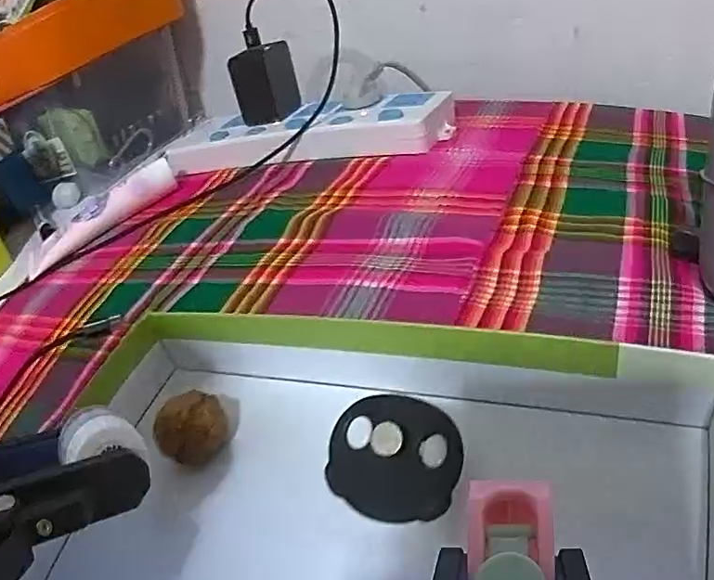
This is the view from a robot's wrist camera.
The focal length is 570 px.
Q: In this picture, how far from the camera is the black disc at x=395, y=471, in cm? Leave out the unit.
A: 17.1
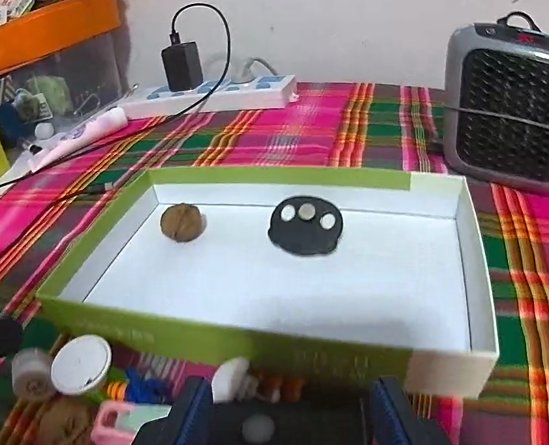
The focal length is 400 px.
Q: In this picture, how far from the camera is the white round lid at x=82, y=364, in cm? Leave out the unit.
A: 16.5
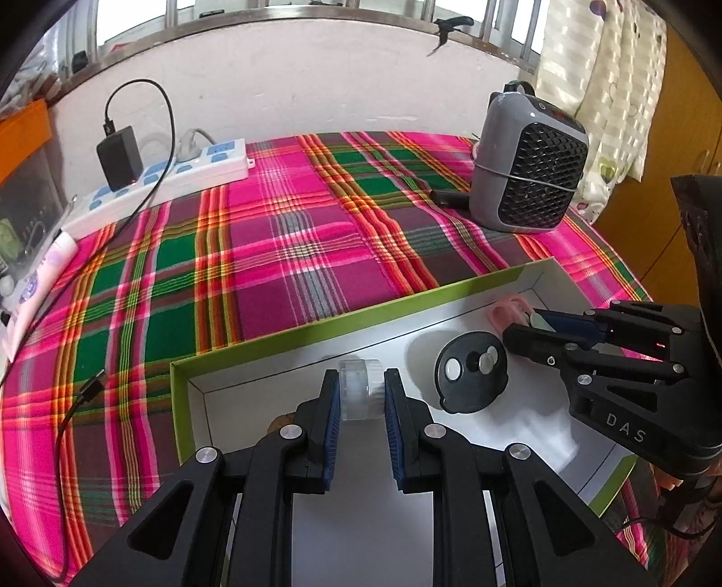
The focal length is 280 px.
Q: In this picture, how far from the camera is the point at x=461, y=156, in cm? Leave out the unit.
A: 35.5
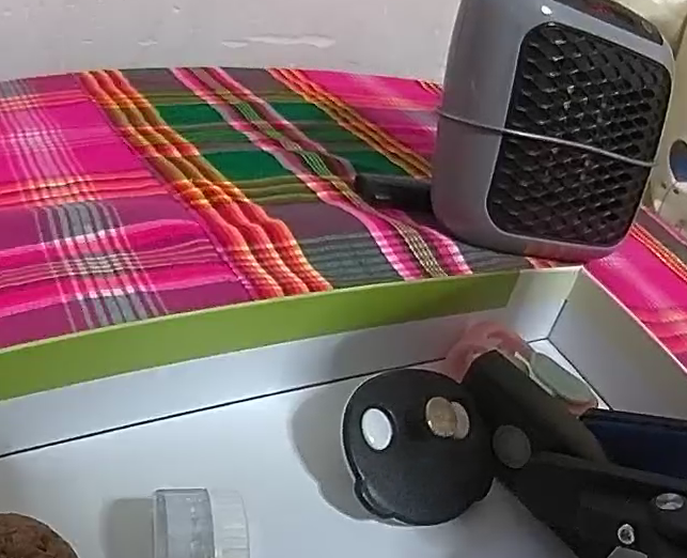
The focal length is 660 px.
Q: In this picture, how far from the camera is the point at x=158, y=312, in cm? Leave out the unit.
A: 21.0
